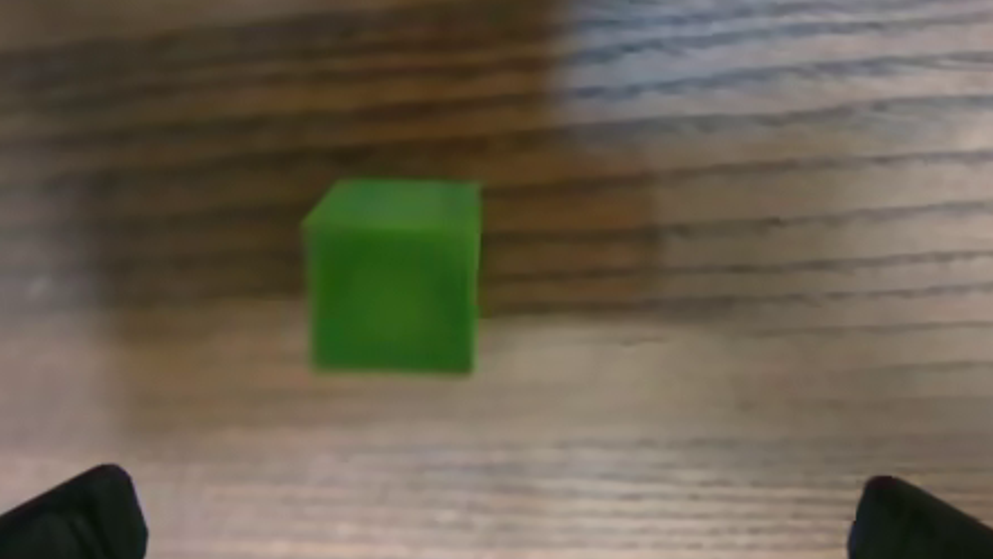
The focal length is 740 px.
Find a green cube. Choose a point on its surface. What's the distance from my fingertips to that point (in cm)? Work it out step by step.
Where the fingertips would meet: at (495, 511), depth ≈ 9.9 cm
Green cube: at (389, 230), depth ≈ 11.1 cm
Ahead = object depth − fingertip depth = 11.1 − 9.9 = 1.2 cm
Right of the fingertips ≈ -1.6 cm
Down from the fingertips ≈ -3.9 cm
Distance = √(ahead² + right² + down²) = √(1.2² + (-1.6)² + (-3.9)²) = 4.4 cm
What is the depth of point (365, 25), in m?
0.123
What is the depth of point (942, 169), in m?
0.135
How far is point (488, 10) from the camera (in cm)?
12.3
